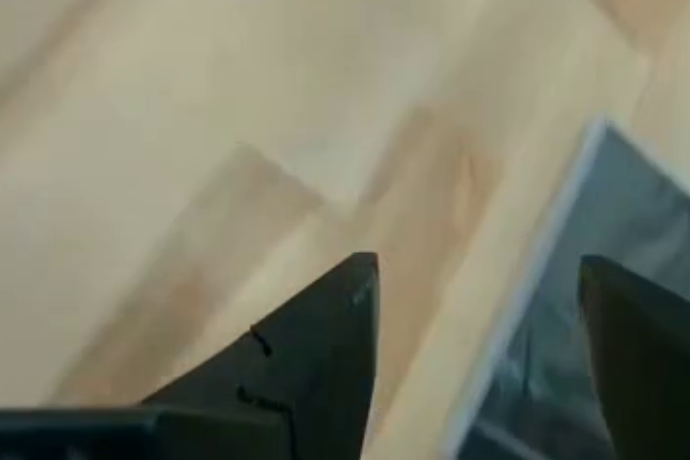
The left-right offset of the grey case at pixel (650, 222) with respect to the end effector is 0.09 meters to the right.
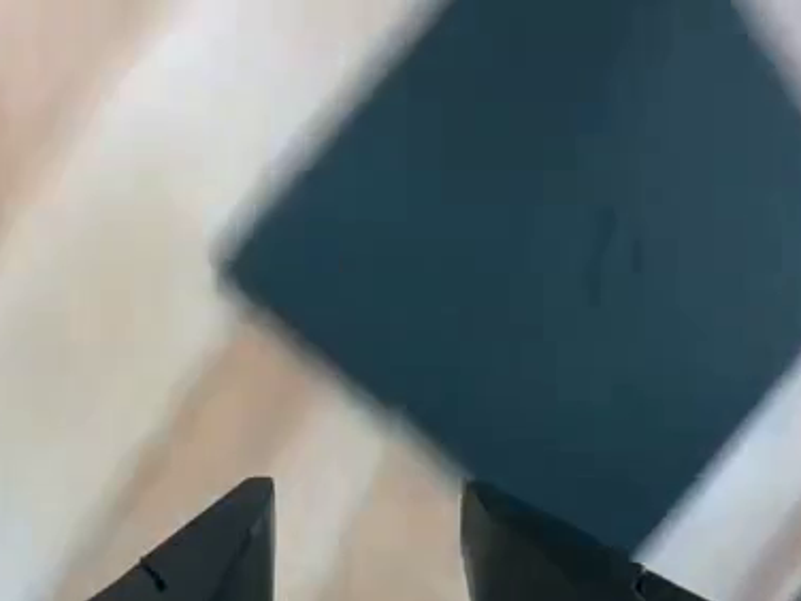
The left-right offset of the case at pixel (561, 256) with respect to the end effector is 0.05 meters to the right.
